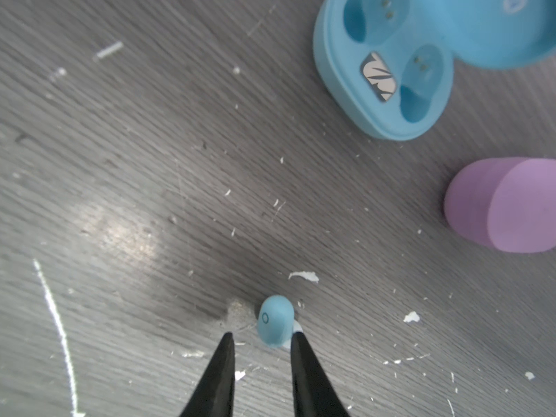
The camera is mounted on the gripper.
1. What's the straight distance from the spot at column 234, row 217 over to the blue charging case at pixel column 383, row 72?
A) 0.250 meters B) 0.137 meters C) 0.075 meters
C) 0.075 meters
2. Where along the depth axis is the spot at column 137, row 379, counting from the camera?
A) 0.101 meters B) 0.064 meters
A) 0.101 meters
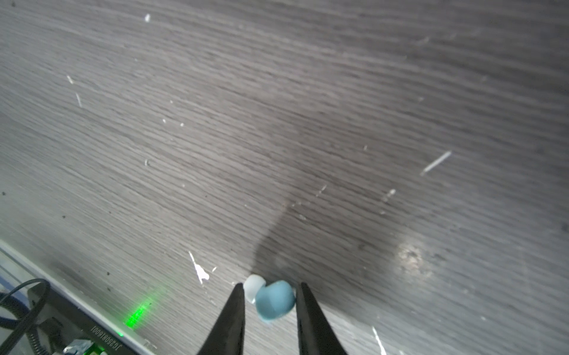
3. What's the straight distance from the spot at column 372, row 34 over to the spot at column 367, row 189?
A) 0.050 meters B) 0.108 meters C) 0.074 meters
A) 0.050 meters
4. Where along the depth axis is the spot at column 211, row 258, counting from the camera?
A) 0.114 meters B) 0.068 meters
A) 0.114 meters
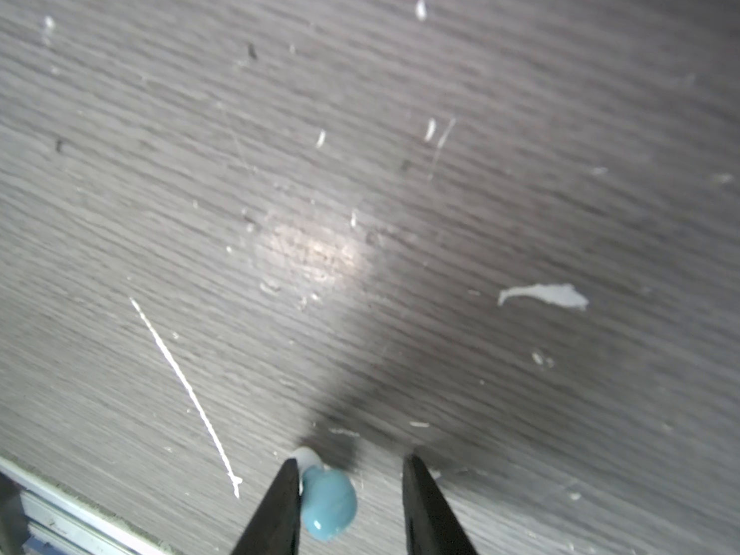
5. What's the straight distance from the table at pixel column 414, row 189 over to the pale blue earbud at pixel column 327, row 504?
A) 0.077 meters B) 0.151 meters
A) 0.077 meters
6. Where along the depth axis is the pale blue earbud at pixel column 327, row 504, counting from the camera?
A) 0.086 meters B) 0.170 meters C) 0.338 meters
A) 0.086 meters
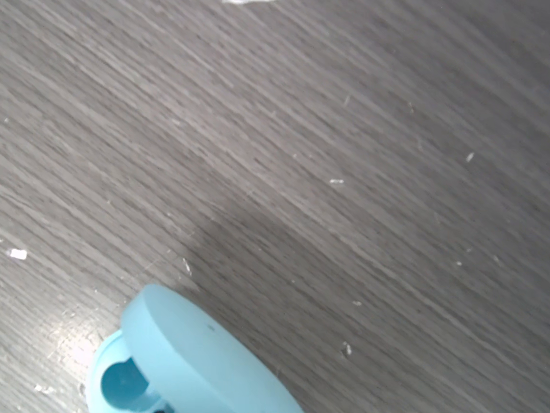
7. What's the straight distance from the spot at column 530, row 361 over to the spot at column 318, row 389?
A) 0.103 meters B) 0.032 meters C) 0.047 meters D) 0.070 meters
D) 0.070 meters
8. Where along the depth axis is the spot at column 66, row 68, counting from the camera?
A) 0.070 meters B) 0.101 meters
B) 0.101 meters
